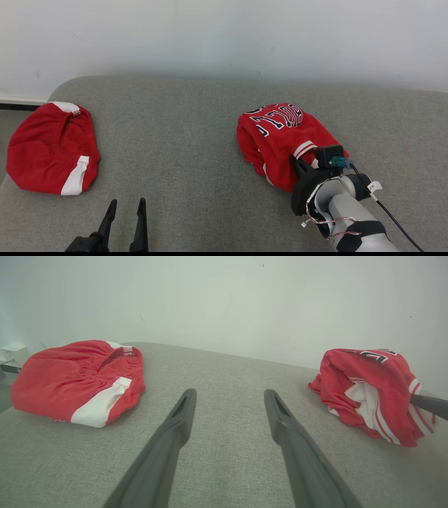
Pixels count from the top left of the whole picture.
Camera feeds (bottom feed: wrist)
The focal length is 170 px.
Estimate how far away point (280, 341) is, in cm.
64.8
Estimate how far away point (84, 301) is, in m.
0.609
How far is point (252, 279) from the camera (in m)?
0.550
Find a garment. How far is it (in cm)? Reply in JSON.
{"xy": [367, 385], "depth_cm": 26.6}
